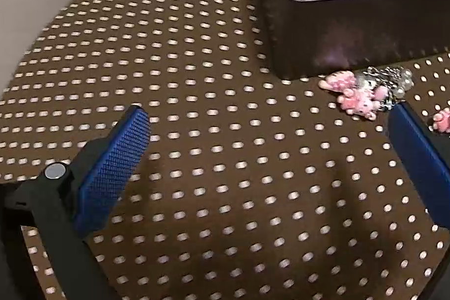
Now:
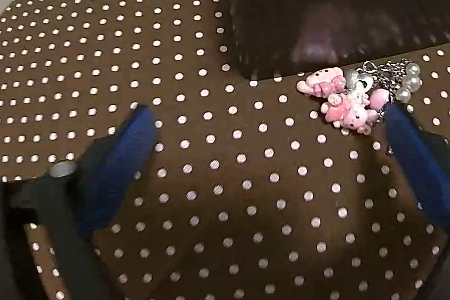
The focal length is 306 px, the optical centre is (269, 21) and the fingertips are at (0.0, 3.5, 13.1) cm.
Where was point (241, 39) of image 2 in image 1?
[281, 49]
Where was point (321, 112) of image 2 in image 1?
[338, 102]
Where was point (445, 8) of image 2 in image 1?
[433, 28]
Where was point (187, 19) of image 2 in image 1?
[230, 32]
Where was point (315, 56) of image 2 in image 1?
[333, 62]
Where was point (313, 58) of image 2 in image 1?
[331, 64]
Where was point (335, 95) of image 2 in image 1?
[349, 89]
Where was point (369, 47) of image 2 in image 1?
[373, 57]
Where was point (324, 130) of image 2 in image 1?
[340, 116]
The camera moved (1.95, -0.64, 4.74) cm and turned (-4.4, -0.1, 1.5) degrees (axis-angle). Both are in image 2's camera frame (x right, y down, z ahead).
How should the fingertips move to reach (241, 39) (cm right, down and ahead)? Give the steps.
In image 1: (281, 49)
Lens distortion: small
Corrected for the turn = (281, 49) rotated by (4.4, 0.1, -1.5) degrees = (282, 25)
Shift in x = 282 - 241 = 41 px
Pixels from centre = 282 - 269 = 13 px
Depth = (focal length · move right - pixels from centre · move ahead) / shift = (306 · 1.95 - 13 · 4.74) / 41 = (596.7 - 61.62) / 41 = 535.08 / 41 = 13.1 cm
Right of the camera = (x - centre x) · depth / focal length = (241 - 269) · 13.1 / 306 = -1.2 cm
Down from the camera = (y - centre y) · depth / focal length = (39 - 21) · 13.1 / 306 = 0.8 cm
Offset = (right, down, depth) - fingertips = (-1.2, 0.8, 13.1) - (0.0, 3.5, 13.1) = (-1.2, -2.7, 0.0) cm
Between the fingers? no
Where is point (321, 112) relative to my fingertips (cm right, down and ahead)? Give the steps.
In image 1: (338, 102)
Lens distortion: small
Corrected for the turn = (338, 102) rotated by (4.4, 0.1, -1.5) degrees = (339, 76)
Shift in y = 76 - 112 = -36 px
Pixels from centre = 76 - 21 = 55 px
Depth = (focal length · move down - pixels from centre · move ahead) / shift = (306 · (-0.64) - 55 · 4.74) / (-36) = (-195.84 - 260.7) / (-36) = -456.54 / (-36) = 12.7 cm
Right of the camera ≈ 2.3 cm
Down from the camera ≈ 3.9 cm
Offset = (right, down, depth) - fingertips = (2.3, 3.9, 12.7) - (0.0, 3.5, 13.1) = (2.3, 0.4, -0.4) cm
Between the fingers? maybe
